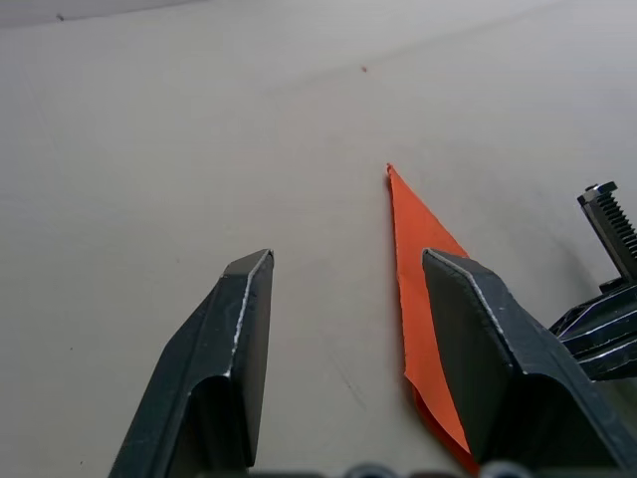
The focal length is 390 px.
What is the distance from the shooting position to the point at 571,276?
193 mm

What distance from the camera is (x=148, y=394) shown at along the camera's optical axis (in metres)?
0.06

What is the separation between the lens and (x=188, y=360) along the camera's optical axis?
0.06 meters

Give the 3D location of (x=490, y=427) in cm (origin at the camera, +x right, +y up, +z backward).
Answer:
(2.9, -3.2, -6.5)

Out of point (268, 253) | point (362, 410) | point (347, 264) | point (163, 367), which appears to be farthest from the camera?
point (347, 264)

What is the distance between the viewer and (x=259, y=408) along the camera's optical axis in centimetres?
7.6

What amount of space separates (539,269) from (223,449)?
0.574ft

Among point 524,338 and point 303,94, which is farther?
point 303,94

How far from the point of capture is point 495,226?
19.2cm

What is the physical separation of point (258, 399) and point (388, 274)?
0.319 ft

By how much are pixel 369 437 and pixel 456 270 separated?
3.08 inches

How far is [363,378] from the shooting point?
0.14m

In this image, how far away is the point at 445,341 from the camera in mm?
83

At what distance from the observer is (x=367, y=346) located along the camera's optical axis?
145mm

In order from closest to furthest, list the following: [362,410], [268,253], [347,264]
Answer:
[268,253]
[362,410]
[347,264]

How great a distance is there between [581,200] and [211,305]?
21.0 centimetres

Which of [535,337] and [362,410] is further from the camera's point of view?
[362,410]

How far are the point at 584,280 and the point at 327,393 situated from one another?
149 millimetres

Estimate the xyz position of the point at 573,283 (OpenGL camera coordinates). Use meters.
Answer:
(0.125, -0.022, -0.191)

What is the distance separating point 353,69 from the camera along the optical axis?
21.6cm

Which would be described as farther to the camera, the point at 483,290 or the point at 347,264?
the point at 347,264

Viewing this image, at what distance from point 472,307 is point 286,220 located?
9.8 cm

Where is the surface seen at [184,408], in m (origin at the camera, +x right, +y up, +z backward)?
(-0.019, -0.024, -0.056)
